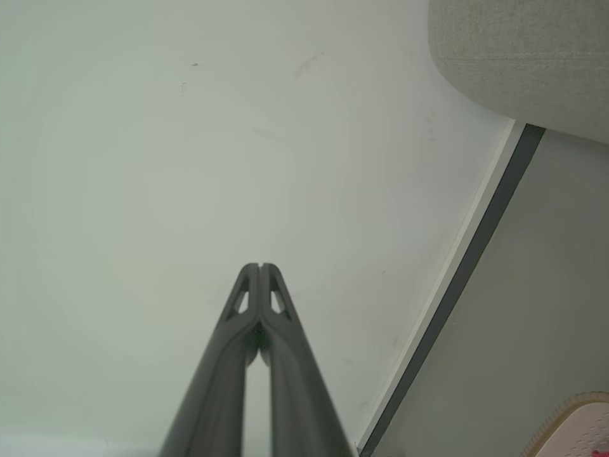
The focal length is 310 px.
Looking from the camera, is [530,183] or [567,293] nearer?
[567,293]

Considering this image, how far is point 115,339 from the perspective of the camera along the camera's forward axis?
63.5cm

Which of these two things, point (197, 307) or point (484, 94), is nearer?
point (484, 94)

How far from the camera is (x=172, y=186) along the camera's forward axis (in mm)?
518

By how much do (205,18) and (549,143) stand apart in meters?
0.597

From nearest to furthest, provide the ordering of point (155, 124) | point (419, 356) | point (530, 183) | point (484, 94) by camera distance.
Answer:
point (484, 94) → point (155, 124) → point (530, 183) → point (419, 356)

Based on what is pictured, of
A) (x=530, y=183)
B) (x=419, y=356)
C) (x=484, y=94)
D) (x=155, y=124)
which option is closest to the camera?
(x=484, y=94)

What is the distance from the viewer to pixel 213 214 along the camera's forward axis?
0.552m

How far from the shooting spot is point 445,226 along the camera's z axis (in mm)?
655

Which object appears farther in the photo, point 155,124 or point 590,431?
point 155,124

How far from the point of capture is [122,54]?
1.396 ft

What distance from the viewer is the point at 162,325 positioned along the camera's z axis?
2.101ft

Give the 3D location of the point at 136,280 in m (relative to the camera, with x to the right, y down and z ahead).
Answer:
(-0.345, 0.105, 0.581)

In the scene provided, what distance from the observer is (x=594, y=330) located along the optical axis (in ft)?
1.547

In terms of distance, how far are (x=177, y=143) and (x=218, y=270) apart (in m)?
0.253

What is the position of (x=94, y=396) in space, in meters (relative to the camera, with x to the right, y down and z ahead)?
(-0.551, 0.439, 0.700)

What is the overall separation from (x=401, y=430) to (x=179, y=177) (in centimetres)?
89.1

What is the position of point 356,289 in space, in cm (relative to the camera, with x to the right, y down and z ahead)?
(10.8, 13.4, 68.3)

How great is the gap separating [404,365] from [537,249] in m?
0.415

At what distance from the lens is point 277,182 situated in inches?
21.65

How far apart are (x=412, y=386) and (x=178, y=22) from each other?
37.36 inches

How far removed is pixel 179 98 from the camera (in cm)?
46.5

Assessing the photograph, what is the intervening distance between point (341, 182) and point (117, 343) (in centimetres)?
60.8
